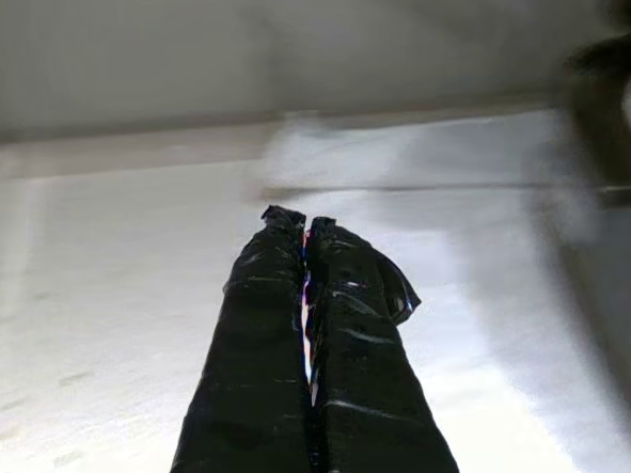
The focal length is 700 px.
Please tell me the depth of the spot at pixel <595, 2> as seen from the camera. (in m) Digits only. 0.701
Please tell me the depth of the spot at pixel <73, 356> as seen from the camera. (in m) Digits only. 0.535
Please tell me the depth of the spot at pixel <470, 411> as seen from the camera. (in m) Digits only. 0.510
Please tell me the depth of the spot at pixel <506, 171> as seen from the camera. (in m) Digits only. 0.690
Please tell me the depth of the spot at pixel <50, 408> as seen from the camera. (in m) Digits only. 0.498
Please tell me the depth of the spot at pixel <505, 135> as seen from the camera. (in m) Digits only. 0.725
